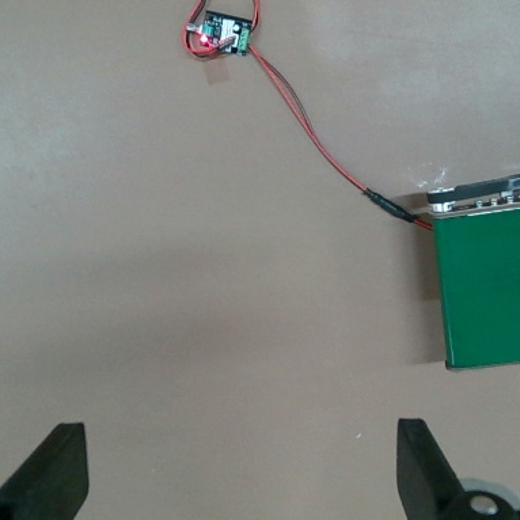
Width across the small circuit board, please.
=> Approximately 3.5 centimetres
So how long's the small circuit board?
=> Approximately 5.1 centimetres
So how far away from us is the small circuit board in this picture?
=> Approximately 52.8 centimetres
